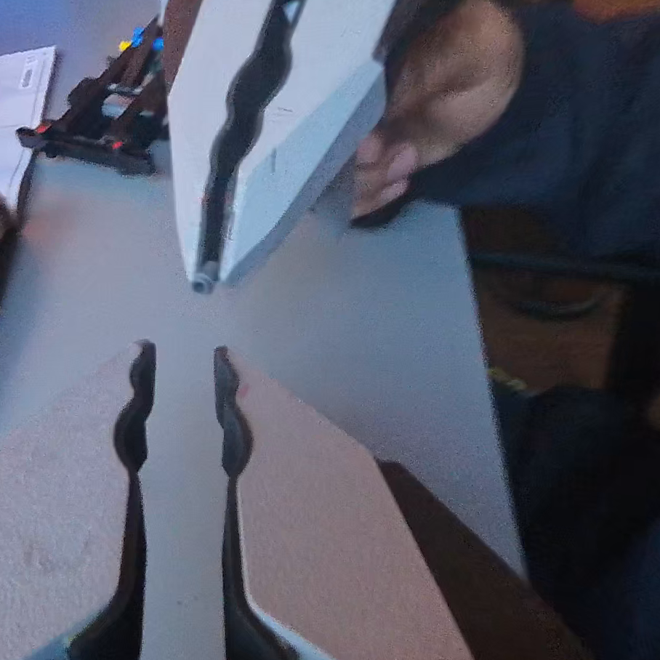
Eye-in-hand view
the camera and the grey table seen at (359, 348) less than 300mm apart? Yep.
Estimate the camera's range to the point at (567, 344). 1250mm.
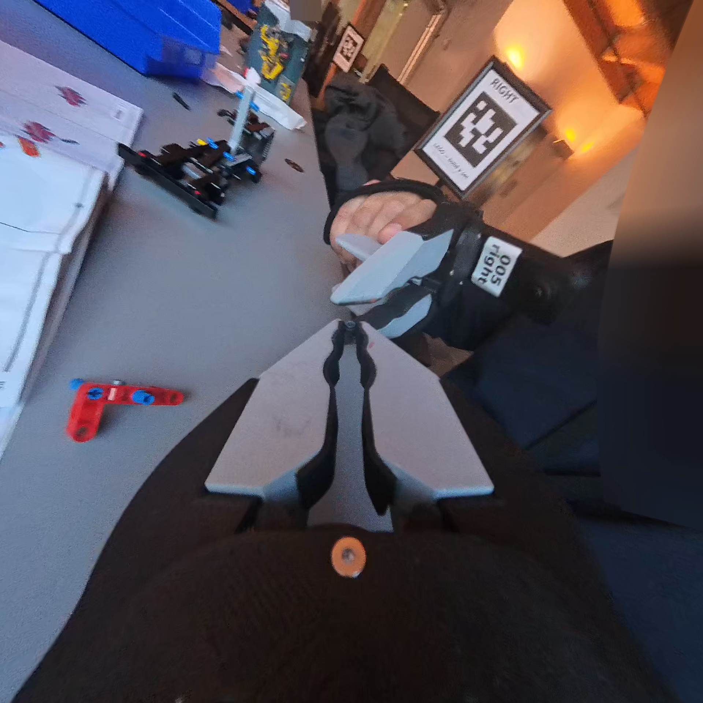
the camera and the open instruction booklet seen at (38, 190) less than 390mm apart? Yep.
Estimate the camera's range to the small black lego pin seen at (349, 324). 136mm.
